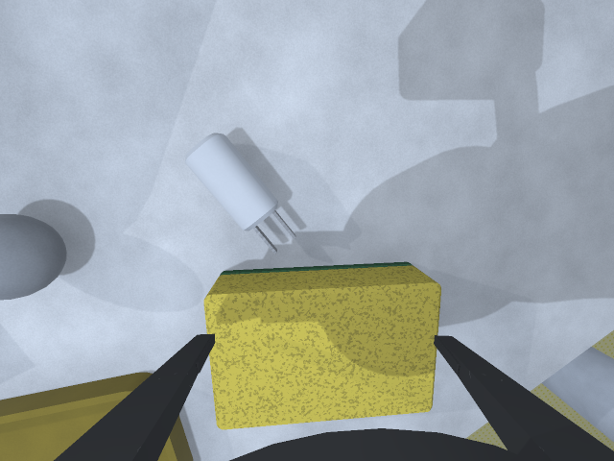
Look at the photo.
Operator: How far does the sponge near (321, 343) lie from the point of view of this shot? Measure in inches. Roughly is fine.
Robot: 5
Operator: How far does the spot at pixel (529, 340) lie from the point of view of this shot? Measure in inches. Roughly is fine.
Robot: 7
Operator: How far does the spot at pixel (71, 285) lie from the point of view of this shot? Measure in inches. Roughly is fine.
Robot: 6
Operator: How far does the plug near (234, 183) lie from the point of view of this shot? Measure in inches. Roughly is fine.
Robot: 5
